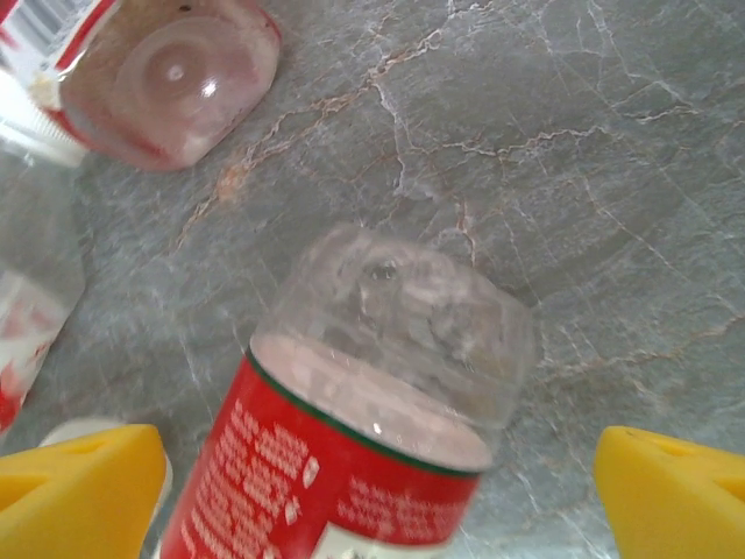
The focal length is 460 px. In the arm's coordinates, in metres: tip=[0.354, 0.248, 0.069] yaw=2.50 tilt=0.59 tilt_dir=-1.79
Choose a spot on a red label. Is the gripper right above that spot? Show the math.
Red label: pixel (285, 480)
Going straight down, the gripper lands at: (378, 446)
Offset right in the image ≈ -0.017 m
Offset up in the image ≈ -0.005 m
Image right, in the arm's axes = (cos(yaw), sin(yaw)) = (cos(2.50), sin(2.50)) = (-0.801, 0.598)
Image up, in the arm's axes = (-sin(yaw), cos(yaw)) = (-0.598, -0.801)
Move = offset right * image right + offset up * image up = -0.017 * (-0.801, 0.598) + (-0.005) * (-0.598, -0.801) = (0.017, -0.006) m
Goal = tip + move = (0.354, 0.248) + (0.017, -0.006) = (0.371, 0.242) m
Distance to move = sqrt(0.017^2 + (-0.006)^2) = 0.018 m
Lined up (within 0.02 m)? 0.018 < 0.02, so yes
